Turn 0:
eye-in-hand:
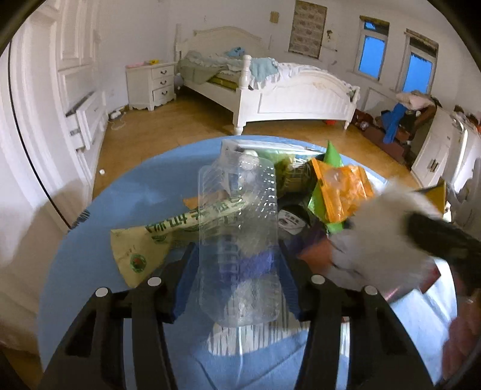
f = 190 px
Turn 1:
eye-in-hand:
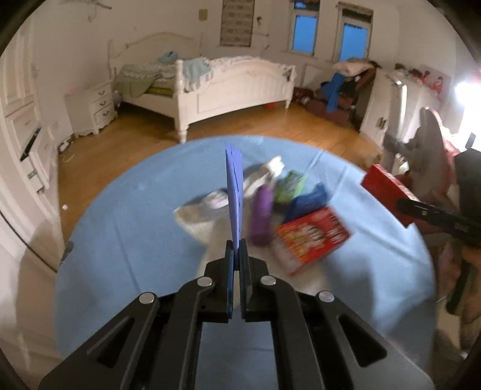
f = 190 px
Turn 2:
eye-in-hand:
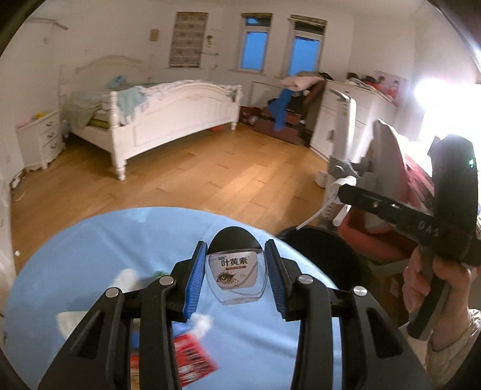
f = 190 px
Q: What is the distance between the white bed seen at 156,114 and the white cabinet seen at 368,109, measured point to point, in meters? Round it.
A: Roughly 2.1 m
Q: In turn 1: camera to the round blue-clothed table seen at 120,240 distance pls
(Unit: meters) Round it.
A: Roughly 0.2 m
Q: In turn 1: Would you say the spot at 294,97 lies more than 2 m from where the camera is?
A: Yep
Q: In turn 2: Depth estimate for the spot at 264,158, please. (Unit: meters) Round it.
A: Roughly 2.0 m
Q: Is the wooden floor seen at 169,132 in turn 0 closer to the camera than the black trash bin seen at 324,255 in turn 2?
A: Nope
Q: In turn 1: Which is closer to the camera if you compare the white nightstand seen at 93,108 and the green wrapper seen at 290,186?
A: The green wrapper
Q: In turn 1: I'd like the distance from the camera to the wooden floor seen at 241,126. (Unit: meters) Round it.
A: Roughly 1.8 m
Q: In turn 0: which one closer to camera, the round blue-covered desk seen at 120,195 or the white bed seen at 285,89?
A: The round blue-covered desk
